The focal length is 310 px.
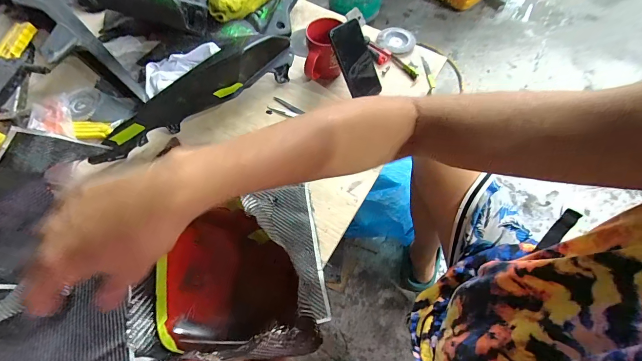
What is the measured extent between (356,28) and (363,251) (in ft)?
1.977

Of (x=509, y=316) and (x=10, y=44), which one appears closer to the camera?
(x=509, y=316)

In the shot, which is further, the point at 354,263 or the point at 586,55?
the point at 586,55

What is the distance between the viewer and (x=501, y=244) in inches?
21.33

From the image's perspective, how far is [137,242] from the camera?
0.688ft

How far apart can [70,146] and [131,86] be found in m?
0.167

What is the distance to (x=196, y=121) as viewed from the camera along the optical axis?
65.0 cm

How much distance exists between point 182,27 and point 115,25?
127mm

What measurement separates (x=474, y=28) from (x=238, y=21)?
1.010 metres

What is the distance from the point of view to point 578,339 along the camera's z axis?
229mm

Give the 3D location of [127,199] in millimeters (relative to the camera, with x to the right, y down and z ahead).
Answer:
(-125, 12, 201)

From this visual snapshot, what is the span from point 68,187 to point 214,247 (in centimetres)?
40.3

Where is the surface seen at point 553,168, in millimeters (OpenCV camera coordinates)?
(178, -10, 237)

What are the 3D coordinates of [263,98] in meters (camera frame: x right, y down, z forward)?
(-0.129, -0.183, 0.688)

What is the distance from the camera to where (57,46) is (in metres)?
0.644

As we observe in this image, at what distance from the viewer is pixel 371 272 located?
0.904 m

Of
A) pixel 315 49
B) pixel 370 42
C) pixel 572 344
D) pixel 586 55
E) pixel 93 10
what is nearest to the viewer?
pixel 572 344

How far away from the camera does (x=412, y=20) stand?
1.349 meters

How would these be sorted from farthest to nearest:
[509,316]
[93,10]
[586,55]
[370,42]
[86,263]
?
[586,55] → [93,10] → [370,42] → [509,316] → [86,263]

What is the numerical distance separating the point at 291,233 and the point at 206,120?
309 millimetres

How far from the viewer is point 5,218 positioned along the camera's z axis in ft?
1.735

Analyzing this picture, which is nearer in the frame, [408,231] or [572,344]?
[572,344]

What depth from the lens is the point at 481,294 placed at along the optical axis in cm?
40.8
